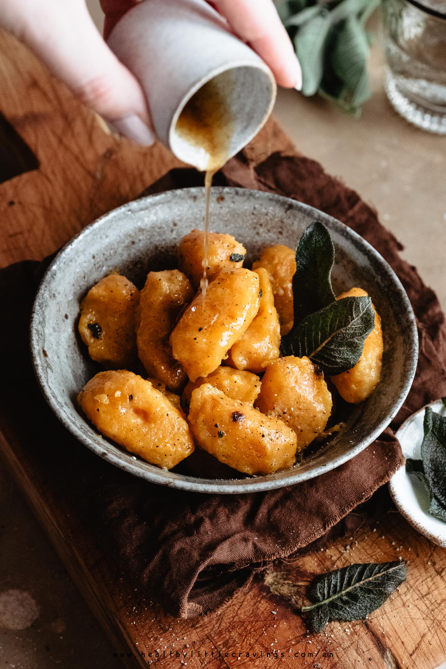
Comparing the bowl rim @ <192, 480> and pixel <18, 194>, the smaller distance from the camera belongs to the bowl rim @ <192, 480>.
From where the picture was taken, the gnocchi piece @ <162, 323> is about 39.9 cm away.
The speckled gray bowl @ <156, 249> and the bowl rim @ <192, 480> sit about 13.0 cm from each other.
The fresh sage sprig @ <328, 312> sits 39.6 cm from the camera.
